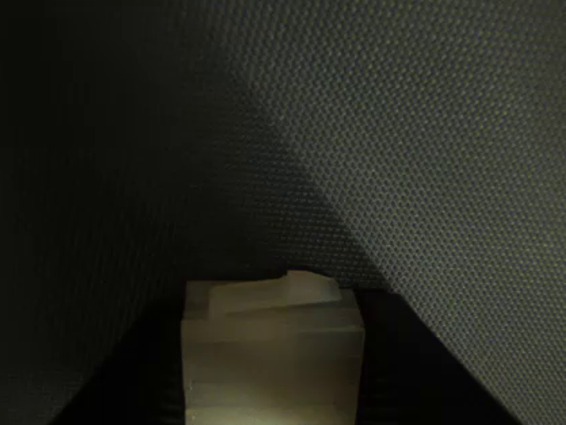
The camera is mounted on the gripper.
Query: How far from the camera would you say pixel x=465, y=98 is?
Options: 11 centimetres | 24 centimetres | 2 centimetres | 5 centimetres
Result: 11 centimetres
Query: How far from the camera would you say pixel x=92, y=164 is?
Options: 24 centimetres | 49 centimetres | 102 centimetres | 11 centimetres
Result: 11 centimetres
Query: How far from the camera would you say pixel x=504, y=7 is?
Options: 2 centimetres | 5 centimetres | 11 centimetres | 1 centimetre
Result: 11 centimetres
Query: How far from the camera would you say pixel x=490, y=282 is?
Options: 6 centimetres | 9 centimetres | 18 centimetres | 13 centimetres
Result: 13 centimetres
